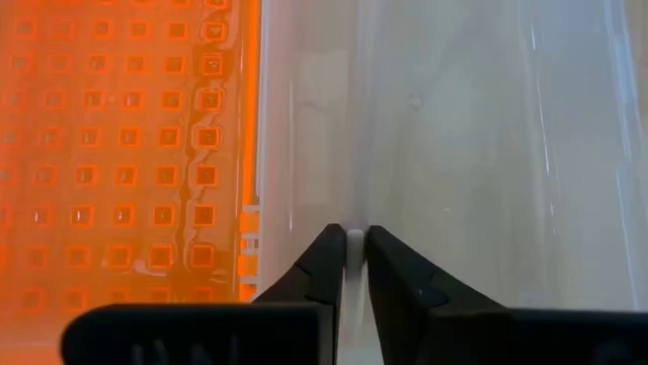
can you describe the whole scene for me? two black gripper fingers come up from the bottom edge, pinching a thin whitish object. behind them is a clear or frosted plastic surface that looks like a container. on the left there's a shiny orange piece with a grid of square holes.
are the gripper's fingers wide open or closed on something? closed on something
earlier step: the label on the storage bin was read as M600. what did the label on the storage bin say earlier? the storage bin's label said M600.
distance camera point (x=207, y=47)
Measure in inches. 5.9 in
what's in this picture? a black gripper is holding a pale stick-like object over a clear plastic surface, next to something bright orange with rows of square holes.
